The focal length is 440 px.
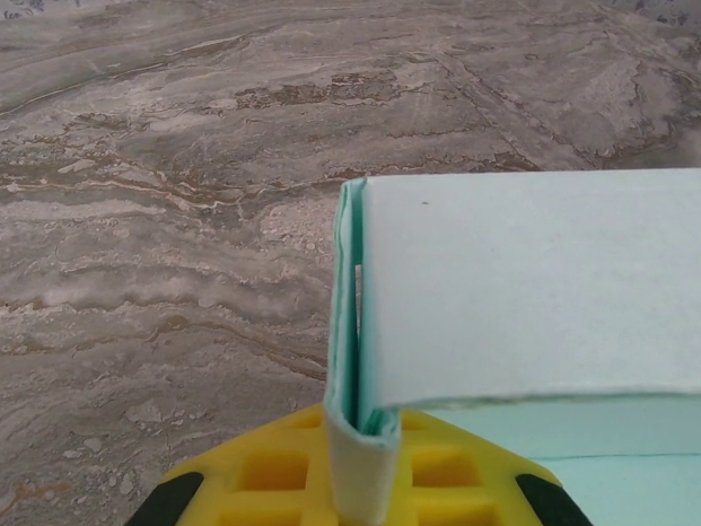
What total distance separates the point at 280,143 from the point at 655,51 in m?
0.40

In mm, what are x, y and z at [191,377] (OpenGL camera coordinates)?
(-54, -39, -149)

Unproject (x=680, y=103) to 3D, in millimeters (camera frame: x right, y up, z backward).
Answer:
(258, 125, -342)

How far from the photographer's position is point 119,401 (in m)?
0.14

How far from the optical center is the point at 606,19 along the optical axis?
47.2 centimetres

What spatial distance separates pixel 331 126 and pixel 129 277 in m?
0.15

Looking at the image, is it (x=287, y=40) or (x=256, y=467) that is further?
(x=287, y=40)

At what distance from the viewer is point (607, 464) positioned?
11.8 centimetres

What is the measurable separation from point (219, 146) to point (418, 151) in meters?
0.11

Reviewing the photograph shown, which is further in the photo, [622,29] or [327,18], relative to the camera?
[622,29]

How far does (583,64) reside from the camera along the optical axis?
376 mm

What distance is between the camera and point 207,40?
0.34 metres

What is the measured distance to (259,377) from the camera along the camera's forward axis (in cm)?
15.2

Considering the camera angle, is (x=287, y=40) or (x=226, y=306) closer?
(x=226, y=306)

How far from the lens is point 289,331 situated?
0.544 feet

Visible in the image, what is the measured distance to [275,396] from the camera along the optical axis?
148mm

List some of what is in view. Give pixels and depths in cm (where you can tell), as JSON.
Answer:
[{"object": "card", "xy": [361, 443]}, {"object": "pale panel", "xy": [527, 285], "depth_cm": 4.8}]
